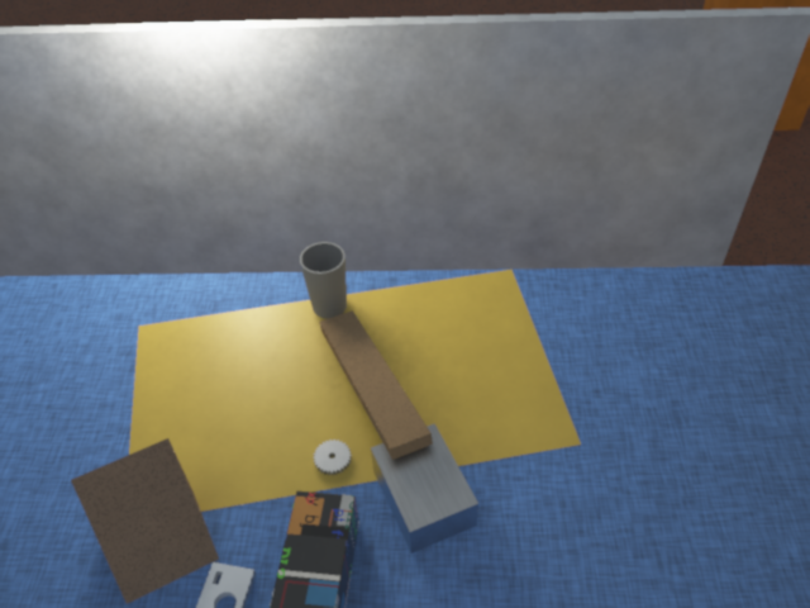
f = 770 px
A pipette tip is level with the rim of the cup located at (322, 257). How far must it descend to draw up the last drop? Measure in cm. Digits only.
8.2
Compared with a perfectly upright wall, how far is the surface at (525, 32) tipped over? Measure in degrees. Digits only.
0
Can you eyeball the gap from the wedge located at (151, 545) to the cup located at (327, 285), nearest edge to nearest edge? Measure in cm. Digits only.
26.5
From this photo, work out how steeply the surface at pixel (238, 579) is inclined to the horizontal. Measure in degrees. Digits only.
0
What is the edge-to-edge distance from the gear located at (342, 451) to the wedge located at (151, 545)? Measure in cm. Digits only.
12.5
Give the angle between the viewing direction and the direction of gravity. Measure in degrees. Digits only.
43
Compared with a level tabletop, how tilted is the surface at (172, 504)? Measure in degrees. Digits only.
51
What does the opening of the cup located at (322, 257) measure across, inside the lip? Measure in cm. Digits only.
5.0
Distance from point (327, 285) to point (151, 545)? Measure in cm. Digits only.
34.9
